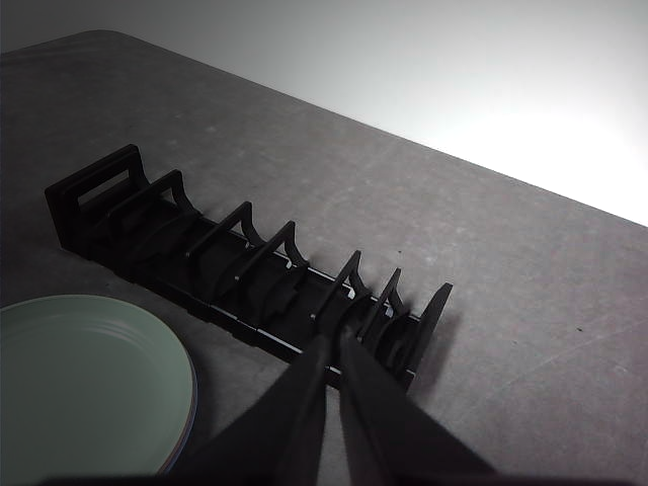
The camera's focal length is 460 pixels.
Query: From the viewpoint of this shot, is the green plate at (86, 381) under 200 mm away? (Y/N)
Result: N
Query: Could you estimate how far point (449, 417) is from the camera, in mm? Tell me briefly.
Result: Approximately 421 mm.
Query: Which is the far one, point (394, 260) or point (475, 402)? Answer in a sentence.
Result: That would be point (394, 260).
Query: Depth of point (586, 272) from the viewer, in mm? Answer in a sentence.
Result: I'd estimate 608 mm.
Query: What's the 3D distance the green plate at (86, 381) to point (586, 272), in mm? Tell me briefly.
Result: Close to 593 mm.
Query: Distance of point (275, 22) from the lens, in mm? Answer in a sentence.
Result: I'd estimate 813 mm.
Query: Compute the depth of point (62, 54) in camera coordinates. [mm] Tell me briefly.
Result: 847 mm from the camera.
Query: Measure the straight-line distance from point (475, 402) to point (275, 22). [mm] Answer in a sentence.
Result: The distance is about 700 mm.
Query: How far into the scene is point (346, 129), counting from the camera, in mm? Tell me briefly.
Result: 807 mm or so.
